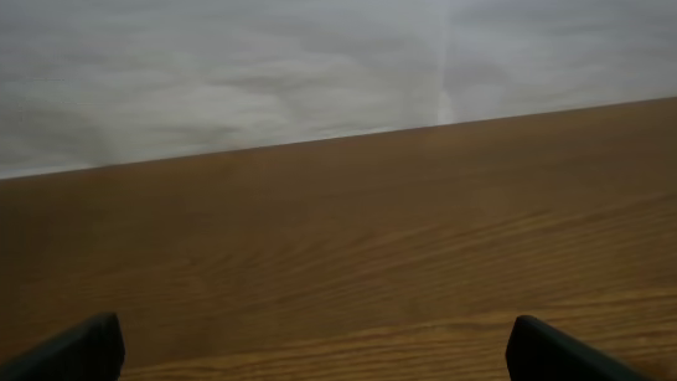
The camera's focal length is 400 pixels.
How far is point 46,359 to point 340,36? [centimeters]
about 56.4 centimeters

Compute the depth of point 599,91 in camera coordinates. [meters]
about 0.681 meters

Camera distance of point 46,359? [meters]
about 0.071 meters

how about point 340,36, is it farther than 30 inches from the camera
nope

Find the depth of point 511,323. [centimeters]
about 31.5 centimeters

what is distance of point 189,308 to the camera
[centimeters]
about 33.8 centimeters

